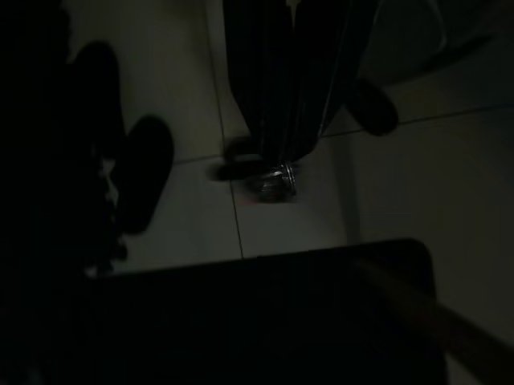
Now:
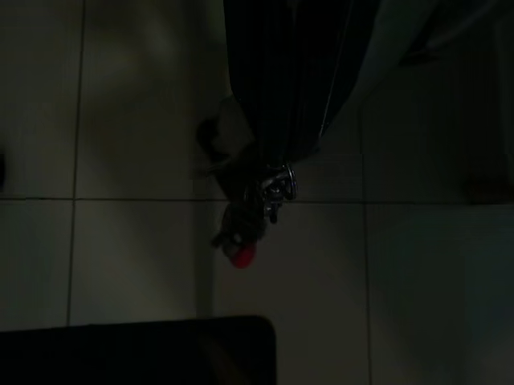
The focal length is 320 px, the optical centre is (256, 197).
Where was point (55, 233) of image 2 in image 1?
[214, 183]
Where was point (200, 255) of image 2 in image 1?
[340, 188]
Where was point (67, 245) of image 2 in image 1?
[225, 192]
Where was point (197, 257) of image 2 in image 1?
[337, 190]
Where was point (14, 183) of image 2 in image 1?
[177, 147]
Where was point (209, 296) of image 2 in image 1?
[353, 226]
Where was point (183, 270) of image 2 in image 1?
[326, 204]
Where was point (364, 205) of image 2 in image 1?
out of view
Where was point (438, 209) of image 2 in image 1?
out of view
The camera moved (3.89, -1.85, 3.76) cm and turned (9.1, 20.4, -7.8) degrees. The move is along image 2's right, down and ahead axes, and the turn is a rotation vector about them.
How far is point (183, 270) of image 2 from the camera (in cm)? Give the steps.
In image 1: (326, 204)
Lens distortion: small
With the camera's turn undone = (326, 204) rotated by (-9.1, -20.4, 7.8) degrees = (206, 257)
Shift in x = 206 − 183 = 23 px
Pixels from centre = 206 − 256 = -50 px
Depth = (focal length × move right − pixels from centre × move ahead) / shift = (320 × 3.89 − (-50) × 3.76) / 23 = (1244.8 − (-188)) / 23 = 1432.8 / 23 = 62.3 cm
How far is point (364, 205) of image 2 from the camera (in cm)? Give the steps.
In image 1: out of view, so can't triangulate
Depth by eye ≈ 71.7 cm
